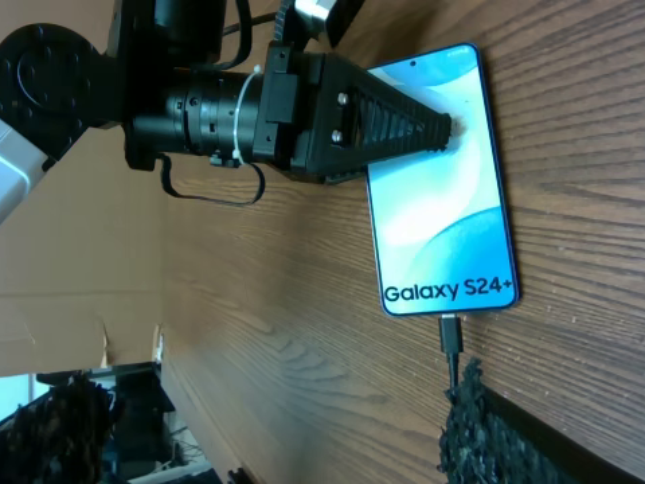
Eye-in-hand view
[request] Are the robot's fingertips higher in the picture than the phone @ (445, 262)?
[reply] no
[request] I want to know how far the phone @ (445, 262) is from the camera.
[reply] roughly 25.8 centimetres
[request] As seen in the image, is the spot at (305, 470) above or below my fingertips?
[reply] below
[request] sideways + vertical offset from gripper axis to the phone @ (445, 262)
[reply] right 9.5 centimetres and down 4.8 centimetres
